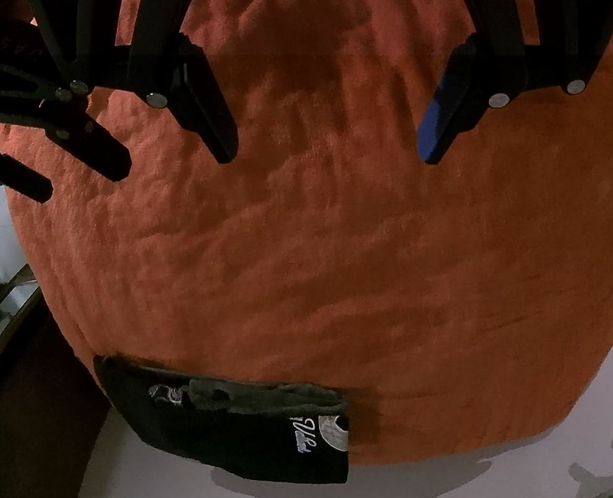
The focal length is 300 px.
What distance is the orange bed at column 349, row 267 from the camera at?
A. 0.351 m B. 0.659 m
A. 0.351 m
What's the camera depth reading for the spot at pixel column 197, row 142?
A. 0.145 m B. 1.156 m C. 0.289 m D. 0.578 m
C. 0.289 m
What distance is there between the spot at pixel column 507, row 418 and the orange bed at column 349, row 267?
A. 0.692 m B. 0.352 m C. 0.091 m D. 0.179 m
A. 0.692 m
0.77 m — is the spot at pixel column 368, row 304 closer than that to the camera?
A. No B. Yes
B. Yes
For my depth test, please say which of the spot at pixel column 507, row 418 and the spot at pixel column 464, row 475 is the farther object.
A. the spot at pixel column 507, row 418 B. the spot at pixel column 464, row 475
B. the spot at pixel column 464, row 475
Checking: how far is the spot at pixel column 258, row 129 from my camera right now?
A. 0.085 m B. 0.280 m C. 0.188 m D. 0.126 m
B. 0.280 m
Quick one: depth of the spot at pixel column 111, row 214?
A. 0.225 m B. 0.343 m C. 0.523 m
B. 0.343 m
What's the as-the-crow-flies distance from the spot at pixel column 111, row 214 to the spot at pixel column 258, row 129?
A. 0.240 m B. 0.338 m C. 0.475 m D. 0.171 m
A. 0.240 m
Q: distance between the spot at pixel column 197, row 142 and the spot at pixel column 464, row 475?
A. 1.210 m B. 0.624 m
A. 1.210 m
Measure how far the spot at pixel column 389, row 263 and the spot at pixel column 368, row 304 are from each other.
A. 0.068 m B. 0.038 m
A. 0.068 m
